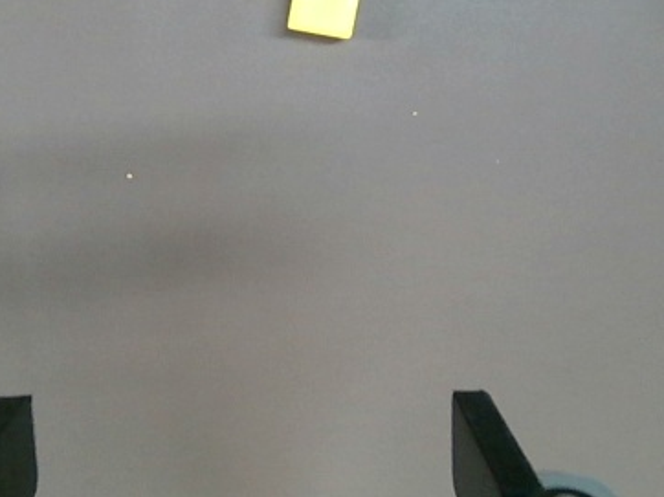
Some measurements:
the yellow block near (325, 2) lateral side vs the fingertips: right
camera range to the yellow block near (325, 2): 21 inches
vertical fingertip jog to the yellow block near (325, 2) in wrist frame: up 5 inches
